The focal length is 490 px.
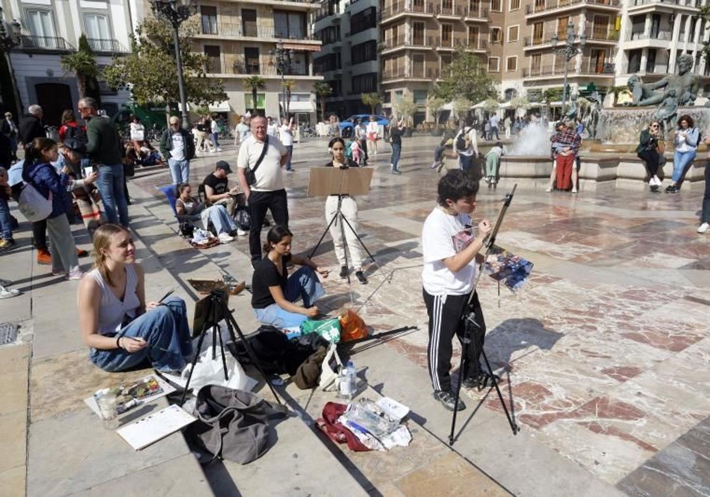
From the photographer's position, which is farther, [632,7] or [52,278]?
[632,7]

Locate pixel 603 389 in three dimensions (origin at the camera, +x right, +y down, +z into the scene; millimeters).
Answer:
(1850, 1047, 3686)

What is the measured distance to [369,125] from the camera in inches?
800

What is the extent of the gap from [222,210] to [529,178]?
846cm

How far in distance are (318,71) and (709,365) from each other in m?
64.1

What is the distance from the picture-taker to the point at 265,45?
142ft

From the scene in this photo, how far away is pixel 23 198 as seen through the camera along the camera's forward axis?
5.59 m

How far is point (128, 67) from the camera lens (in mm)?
25812

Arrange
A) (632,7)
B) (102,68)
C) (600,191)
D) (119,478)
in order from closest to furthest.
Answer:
(119,478)
(600,191)
(102,68)
(632,7)

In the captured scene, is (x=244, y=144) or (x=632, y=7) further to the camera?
(x=632, y=7)

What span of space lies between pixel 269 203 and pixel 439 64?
48.5 metres

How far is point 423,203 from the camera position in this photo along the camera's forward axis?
10820 mm

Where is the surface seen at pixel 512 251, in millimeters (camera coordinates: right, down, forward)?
(2294, 39, 7195)

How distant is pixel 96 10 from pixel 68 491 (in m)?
42.1

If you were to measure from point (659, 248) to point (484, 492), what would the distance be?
602 centimetres

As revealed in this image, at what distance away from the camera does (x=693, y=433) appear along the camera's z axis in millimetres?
3166

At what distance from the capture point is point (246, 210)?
28.2ft

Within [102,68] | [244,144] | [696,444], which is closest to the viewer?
[696,444]

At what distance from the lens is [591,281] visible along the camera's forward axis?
5.89 m

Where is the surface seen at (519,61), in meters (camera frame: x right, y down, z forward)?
(16.92, -19.30, 50.97)

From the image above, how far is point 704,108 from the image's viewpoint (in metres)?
15.0

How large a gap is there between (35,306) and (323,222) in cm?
507
